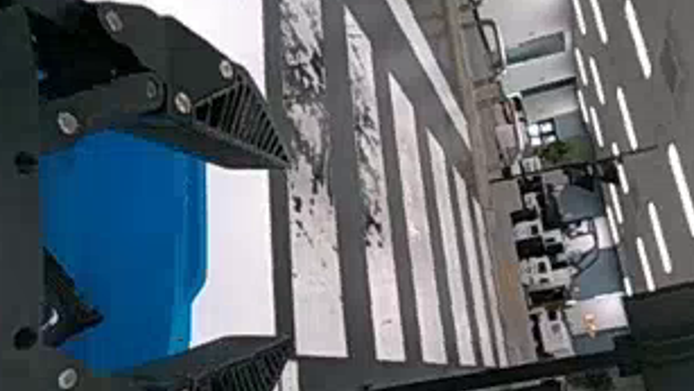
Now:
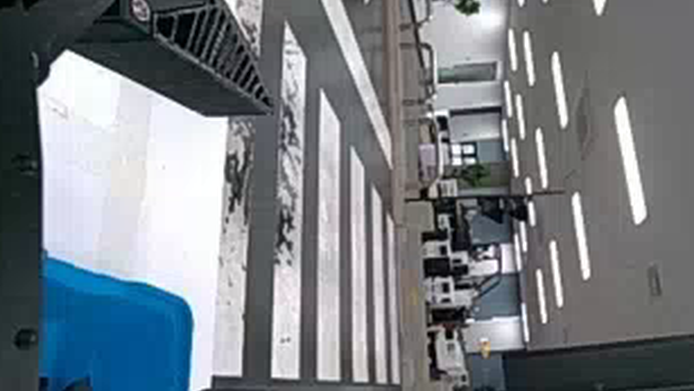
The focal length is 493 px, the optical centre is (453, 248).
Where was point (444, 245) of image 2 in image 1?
[534, 224]
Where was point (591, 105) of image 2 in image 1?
[677, 43]
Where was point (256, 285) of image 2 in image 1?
[350, 267]
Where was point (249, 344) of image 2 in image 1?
[351, 327]
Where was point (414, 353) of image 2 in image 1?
[519, 337]
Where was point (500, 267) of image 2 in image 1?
[597, 242]
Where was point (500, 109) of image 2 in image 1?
[574, 80]
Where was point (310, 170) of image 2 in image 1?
[389, 152]
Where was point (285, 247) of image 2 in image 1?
[374, 229]
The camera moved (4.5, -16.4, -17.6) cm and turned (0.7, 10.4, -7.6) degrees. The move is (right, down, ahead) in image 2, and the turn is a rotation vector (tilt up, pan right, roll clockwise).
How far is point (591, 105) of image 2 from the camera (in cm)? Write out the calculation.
Match in image 1: (677, 43)
Lens distortion: small
With the camera's turn undone = (677, 43) rotated by (-0.7, -10.4, 7.6) degrees = (598, 87)
Disparity in y = 87 - 105 = -18 px
Pixels from centre = 87 - 248 = -161 px
Depth = (focal length * move down - pixels from centre * move ahead) / disparity = (493 * (-16.4) - (-161) * (-17.6)) / (-18) = (-8085.2 - 2833.6) / (-18) = -10918.8 / (-18) = 606.6 cm
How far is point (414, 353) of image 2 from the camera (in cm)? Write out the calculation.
Match in image 1: (519, 337)
Lens distortion: small
With the camera's turn undone = (519, 337) rotated by (-0.7, -10.4, 7.6) degrees = (417, 345)
Disparity in y = 345 - 353 = -8 px, too small to triangulate
Estimated depth: about 712.9 cm
